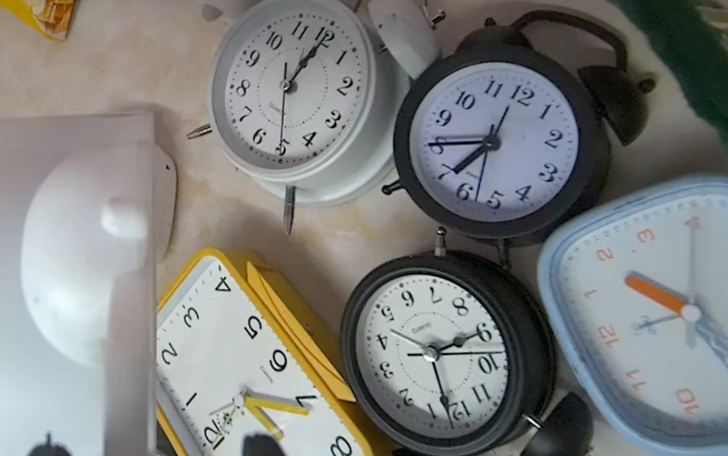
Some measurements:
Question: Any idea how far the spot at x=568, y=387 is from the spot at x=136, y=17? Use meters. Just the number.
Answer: 0.360

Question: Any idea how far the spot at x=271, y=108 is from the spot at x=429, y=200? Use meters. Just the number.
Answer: 0.100

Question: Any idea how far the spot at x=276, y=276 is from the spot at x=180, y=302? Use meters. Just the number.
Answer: 0.064

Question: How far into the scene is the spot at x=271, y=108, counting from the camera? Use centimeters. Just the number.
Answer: 36.5

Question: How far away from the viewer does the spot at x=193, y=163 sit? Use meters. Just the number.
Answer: 0.432

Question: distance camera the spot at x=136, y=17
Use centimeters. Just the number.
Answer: 46.2

